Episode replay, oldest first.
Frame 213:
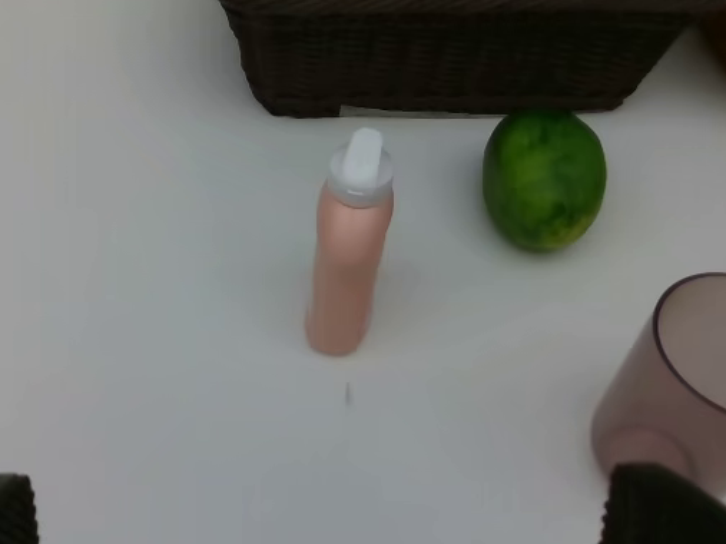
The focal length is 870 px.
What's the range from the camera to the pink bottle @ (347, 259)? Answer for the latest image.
371 millimetres.
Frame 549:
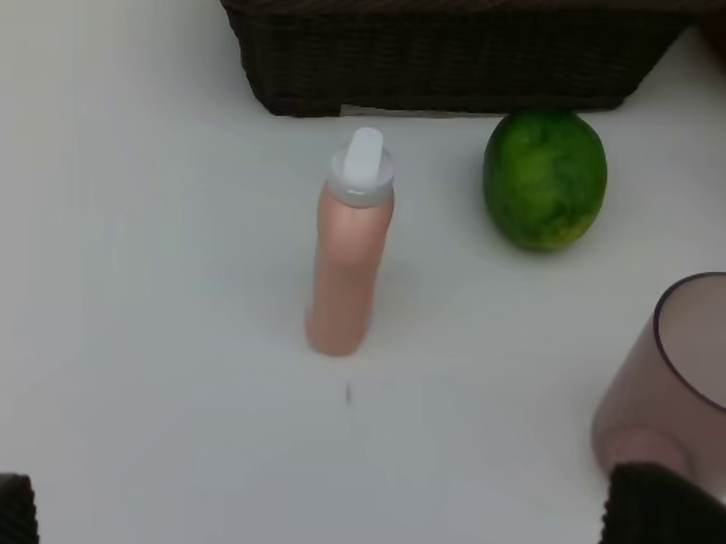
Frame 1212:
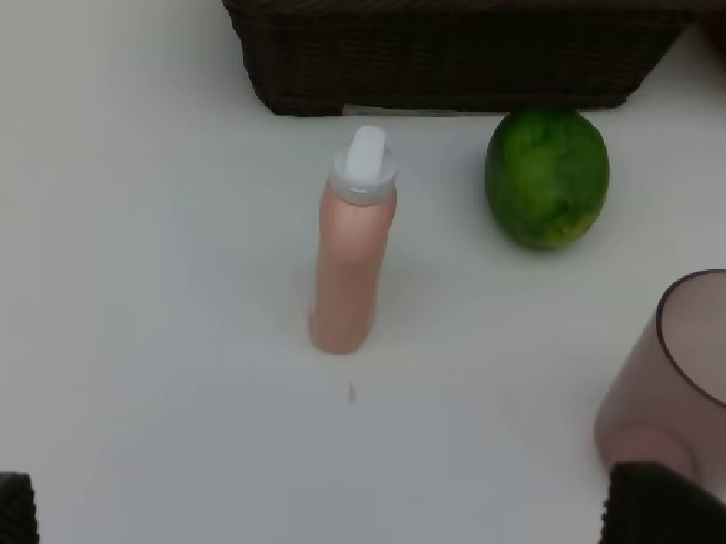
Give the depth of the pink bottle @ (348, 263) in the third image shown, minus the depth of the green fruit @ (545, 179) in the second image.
-75 millimetres.
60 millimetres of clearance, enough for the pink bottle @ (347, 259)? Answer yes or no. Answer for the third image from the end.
Yes.
